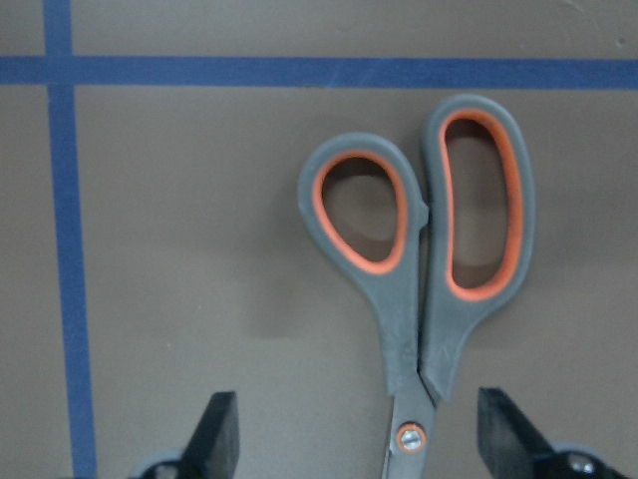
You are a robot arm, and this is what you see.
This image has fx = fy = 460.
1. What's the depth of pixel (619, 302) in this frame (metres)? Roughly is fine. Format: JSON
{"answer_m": 0.17}
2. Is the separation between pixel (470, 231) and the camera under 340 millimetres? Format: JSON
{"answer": true}
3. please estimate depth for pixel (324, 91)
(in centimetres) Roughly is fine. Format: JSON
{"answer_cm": 16}
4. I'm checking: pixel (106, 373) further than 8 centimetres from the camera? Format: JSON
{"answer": true}
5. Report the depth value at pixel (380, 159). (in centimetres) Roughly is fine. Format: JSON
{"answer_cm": 16}
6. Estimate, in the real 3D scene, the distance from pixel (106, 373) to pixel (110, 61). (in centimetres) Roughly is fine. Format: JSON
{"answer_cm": 12}
